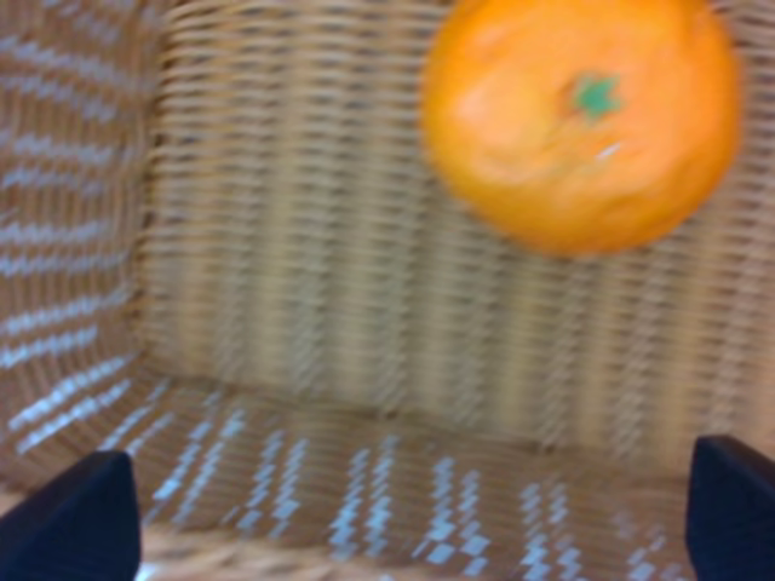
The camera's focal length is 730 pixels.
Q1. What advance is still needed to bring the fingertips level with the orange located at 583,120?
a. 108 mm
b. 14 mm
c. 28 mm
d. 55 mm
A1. d

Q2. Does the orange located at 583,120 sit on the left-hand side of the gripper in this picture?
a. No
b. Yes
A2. a

